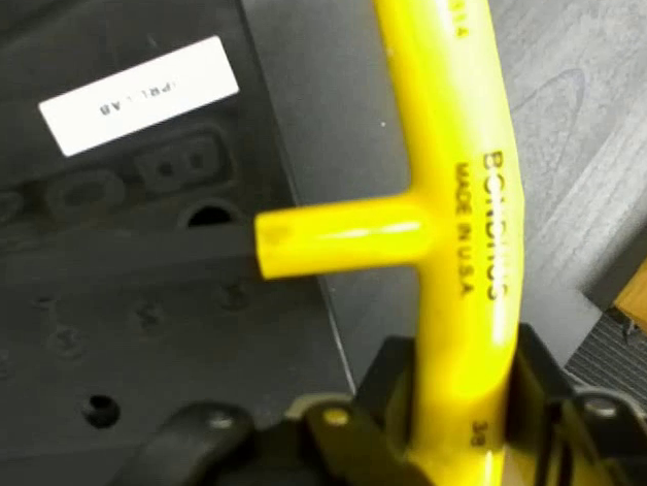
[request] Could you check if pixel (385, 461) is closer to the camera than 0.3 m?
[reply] yes
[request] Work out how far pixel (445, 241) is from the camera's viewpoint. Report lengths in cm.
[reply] About 13.9 cm from the camera.
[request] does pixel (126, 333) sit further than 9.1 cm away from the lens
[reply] yes
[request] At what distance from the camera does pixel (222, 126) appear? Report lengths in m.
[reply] 0.176 m, roughly.
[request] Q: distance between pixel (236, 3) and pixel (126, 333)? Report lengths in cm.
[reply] They're about 8.8 cm apart.
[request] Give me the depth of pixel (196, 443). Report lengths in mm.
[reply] 114 mm from the camera.
